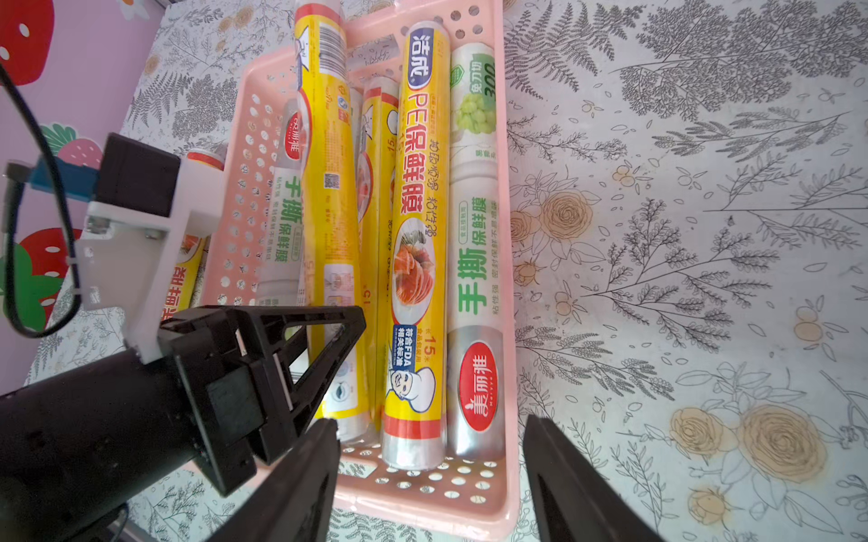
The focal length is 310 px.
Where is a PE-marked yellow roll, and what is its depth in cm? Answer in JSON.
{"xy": [414, 416], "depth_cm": 18.5}
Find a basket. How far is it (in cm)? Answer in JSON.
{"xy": [459, 499], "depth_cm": 16.8}
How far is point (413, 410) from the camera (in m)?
0.186
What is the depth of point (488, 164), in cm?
23.5
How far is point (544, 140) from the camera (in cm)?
27.1
